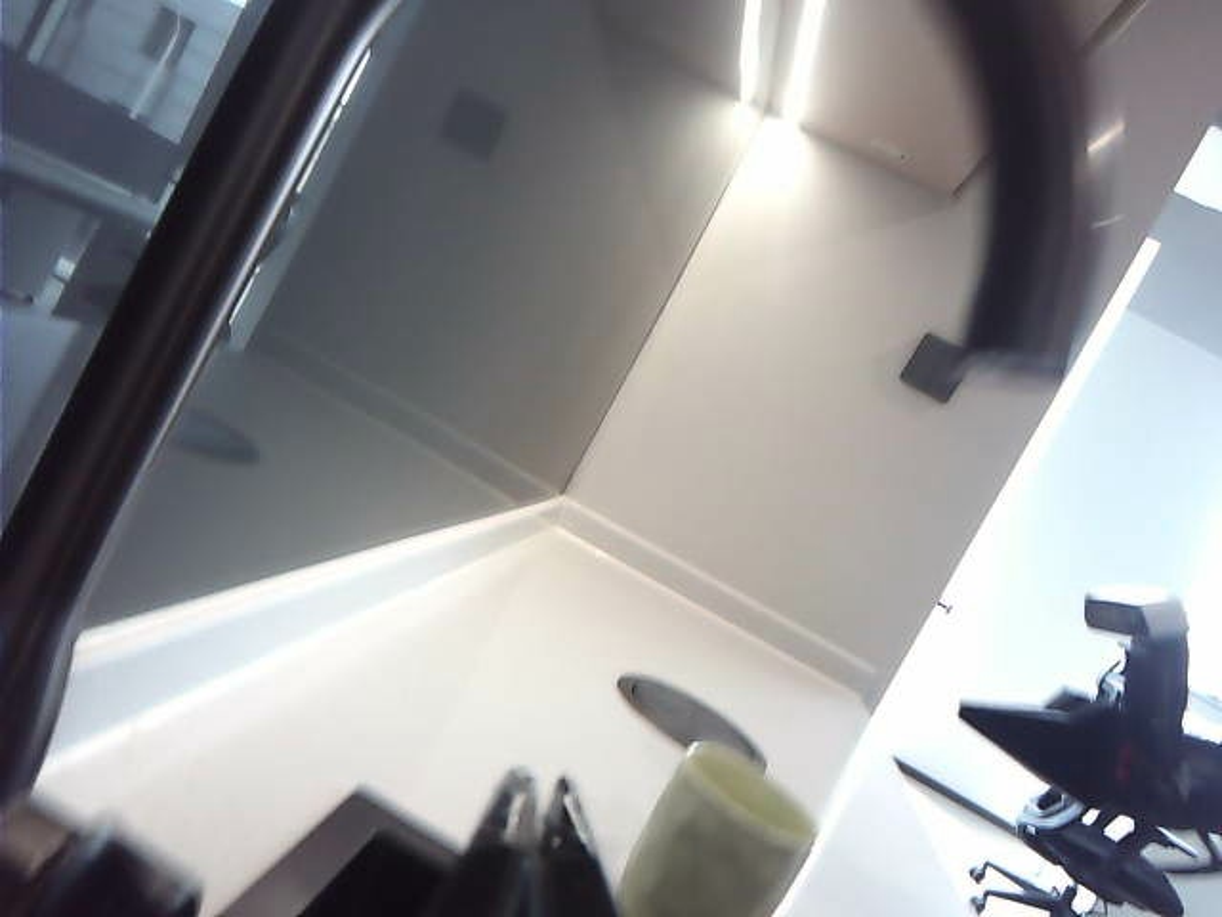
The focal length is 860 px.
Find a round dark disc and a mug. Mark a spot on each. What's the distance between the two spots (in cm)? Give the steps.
Round dark disc: pixel (688, 717), depth ~ 86.7 cm
Mug: pixel (716, 841), depth ~ 46.8 cm
Difference in the image plane ~ 5.3 cm
Depth difference = 86.7 - 46.8 = 39.9 cm
Distance = sqrt(difference in the image plane**2 + depth difference**2) = sqrt(5.3**2 + 39.9**2) = 40.3 cm
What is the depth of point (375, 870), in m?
0.431
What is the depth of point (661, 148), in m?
0.953
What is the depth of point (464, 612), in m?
0.848
